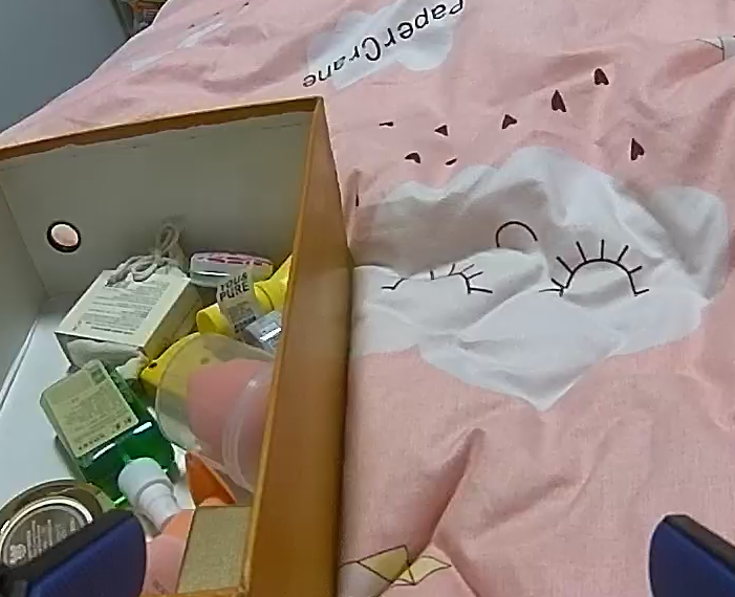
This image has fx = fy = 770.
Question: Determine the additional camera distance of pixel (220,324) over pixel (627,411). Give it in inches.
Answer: Around 2.9 inches deeper.

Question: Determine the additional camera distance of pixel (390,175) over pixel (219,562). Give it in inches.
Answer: Around 8.3 inches deeper.

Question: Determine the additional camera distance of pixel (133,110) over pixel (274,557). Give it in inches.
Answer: Around 21.1 inches deeper.

